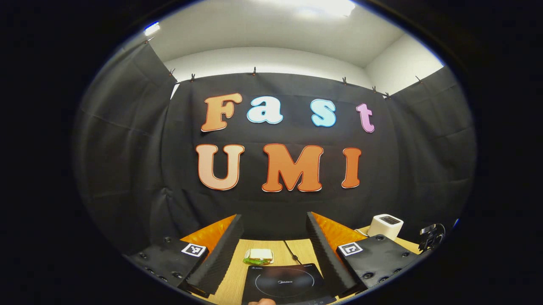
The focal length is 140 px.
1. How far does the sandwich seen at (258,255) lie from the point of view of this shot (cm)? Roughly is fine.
Somewhere near 46 centimetres.
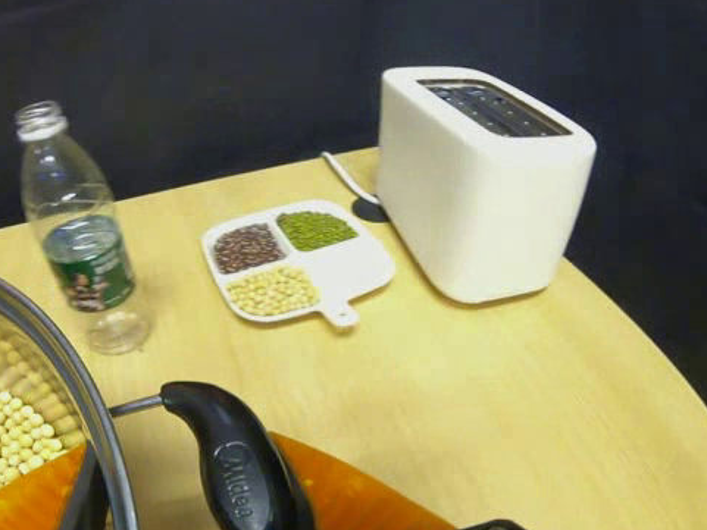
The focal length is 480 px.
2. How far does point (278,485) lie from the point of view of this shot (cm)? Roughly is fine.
Somewhere near 11 centimetres.
